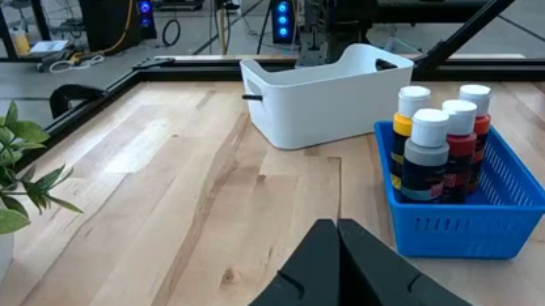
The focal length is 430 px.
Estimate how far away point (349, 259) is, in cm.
8.2
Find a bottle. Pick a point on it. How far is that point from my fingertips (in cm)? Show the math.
Where the fingertips would meet: at (336, 236), depth ≈ 11.0 cm
Bottle: at (426, 149), depth ≈ 32.1 cm
Ahead = object depth − fingertip depth = 32.1 − 11.0 = 21.1 cm
Right of the fingertips ≈ 8.8 cm
Down from the fingertips ≈ -2.9 cm
Distance = √(ahead² + right² + down²) = √(21.1² + 8.8² + (-2.9)²) = 23.0 cm
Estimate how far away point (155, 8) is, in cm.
525.3
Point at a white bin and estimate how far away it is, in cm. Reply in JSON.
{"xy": [324, 103], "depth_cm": 48.4}
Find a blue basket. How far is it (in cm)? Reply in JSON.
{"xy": [478, 229], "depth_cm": 30.2}
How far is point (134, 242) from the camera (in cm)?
36.0
